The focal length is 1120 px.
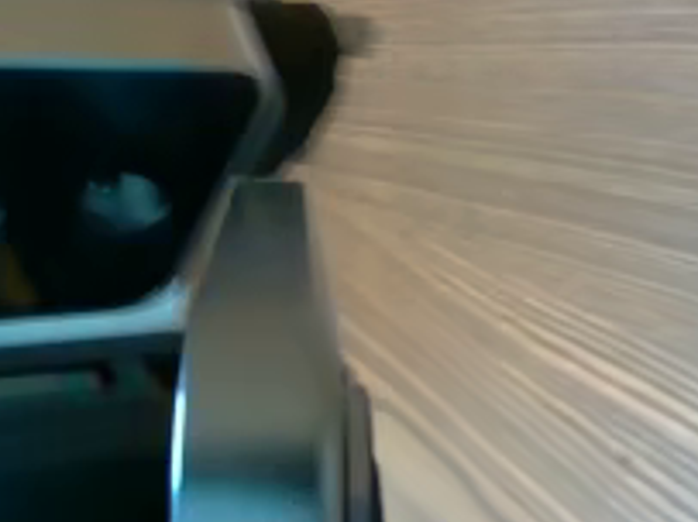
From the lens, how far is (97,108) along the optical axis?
98 mm

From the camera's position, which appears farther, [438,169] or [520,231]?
[438,169]

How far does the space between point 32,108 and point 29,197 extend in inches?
0.50

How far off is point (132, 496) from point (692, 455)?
275 millimetres

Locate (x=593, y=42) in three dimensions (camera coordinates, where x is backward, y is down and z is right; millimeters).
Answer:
(-384, -74, 82)

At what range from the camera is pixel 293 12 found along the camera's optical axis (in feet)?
0.37

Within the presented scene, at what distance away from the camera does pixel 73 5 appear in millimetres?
97

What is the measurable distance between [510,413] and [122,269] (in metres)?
0.38

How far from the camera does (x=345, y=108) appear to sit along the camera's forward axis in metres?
0.59

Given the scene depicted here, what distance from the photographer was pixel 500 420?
0.49 meters

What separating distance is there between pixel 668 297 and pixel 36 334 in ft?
0.88

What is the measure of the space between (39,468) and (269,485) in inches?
2.92

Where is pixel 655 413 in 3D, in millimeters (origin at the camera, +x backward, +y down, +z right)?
(-387, 52, 103)

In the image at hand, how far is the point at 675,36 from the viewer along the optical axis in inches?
13.59

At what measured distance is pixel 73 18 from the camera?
96mm

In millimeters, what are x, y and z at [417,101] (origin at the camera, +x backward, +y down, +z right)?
(-514, -73, 30)

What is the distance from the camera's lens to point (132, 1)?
0.10 meters

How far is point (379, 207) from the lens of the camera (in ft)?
1.88

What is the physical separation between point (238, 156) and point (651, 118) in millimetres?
274
